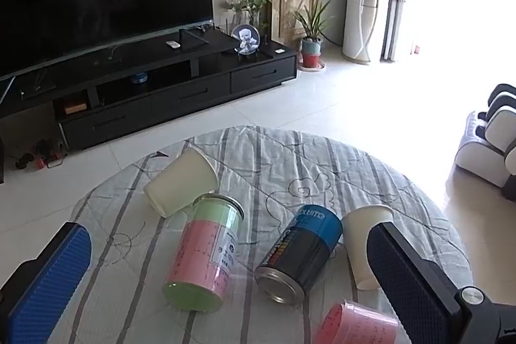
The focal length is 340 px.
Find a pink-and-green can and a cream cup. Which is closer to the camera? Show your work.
Pink-and-green can: pixel (204, 255), depth ≈ 33.4 cm
Cream cup: pixel (182, 181), depth ≈ 44.6 cm
Depths: 33.4 < 44.6
Closer: pink-and-green can
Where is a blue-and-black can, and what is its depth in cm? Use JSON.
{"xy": [302, 255], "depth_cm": 33.5}
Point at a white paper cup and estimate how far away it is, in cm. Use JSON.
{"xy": [359, 244], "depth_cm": 35.0}
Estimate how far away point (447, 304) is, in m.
0.061
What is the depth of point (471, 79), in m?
2.379
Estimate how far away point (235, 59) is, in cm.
208.3
